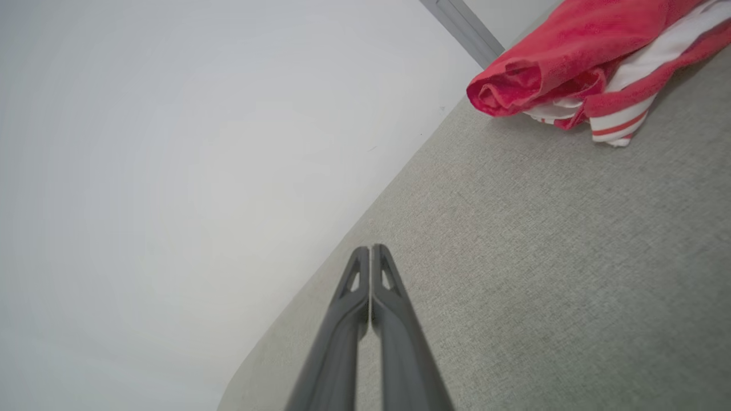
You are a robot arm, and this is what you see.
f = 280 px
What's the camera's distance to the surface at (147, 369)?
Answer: 74.1cm.
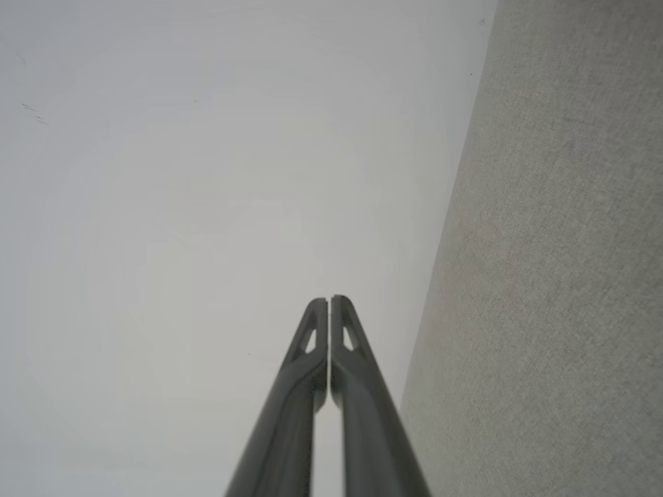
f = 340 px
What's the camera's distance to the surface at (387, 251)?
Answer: 57.7cm.
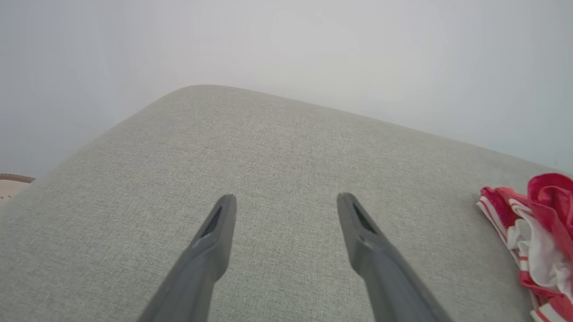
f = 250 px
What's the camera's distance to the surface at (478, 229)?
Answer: 26.1cm.
